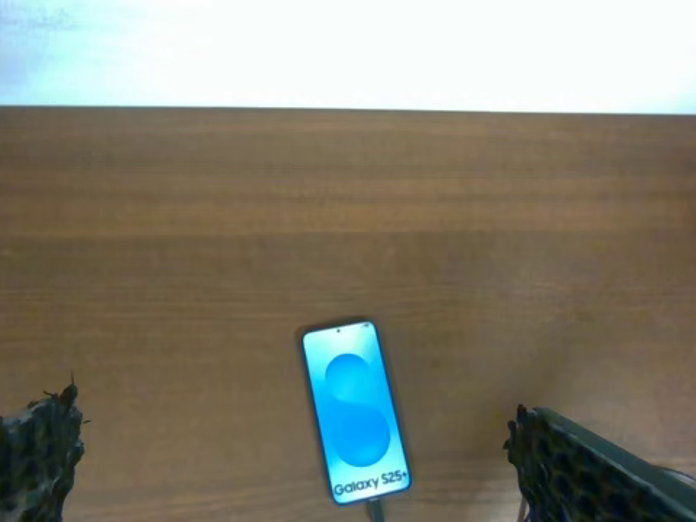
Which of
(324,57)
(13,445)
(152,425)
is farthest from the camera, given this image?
(324,57)

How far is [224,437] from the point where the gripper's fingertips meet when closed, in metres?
0.37

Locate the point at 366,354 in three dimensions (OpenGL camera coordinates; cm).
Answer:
(1.6, -9.1, -46.2)

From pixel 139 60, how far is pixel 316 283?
0.901ft

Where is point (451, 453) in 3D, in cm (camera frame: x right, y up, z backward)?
(9.8, -18.4, -46.1)

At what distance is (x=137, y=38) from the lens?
0.40m

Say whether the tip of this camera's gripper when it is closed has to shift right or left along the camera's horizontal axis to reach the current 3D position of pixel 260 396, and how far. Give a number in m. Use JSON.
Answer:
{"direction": "left", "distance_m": 0.074}

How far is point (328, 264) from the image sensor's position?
489mm

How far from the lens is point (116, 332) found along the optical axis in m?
0.43

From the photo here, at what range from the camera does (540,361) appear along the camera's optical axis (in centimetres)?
50.3

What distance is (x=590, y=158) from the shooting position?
0.58m

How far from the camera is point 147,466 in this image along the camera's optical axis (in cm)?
40.6

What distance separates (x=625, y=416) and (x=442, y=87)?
1.286 feet

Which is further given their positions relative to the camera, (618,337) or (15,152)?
(618,337)

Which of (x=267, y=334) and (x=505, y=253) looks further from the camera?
(x=505, y=253)

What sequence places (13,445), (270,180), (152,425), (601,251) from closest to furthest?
(13,445) → (152,425) → (270,180) → (601,251)

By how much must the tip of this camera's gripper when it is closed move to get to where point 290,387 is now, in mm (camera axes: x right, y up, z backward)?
(-46, -88, -354)

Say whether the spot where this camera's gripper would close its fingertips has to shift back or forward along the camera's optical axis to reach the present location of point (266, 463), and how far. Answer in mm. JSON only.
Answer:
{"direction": "forward", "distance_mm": 332}

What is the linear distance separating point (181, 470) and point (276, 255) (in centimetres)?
22.0

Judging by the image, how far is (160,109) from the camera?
1.642ft

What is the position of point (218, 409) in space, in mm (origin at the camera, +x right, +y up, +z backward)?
(-122, -139, -431)

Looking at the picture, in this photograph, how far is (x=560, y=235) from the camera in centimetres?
54.9

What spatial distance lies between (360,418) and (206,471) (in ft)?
0.49

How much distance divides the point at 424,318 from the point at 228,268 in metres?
0.21

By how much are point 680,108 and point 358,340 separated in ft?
1.65

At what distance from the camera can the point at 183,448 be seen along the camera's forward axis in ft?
1.36

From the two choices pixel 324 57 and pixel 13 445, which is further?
pixel 324 57
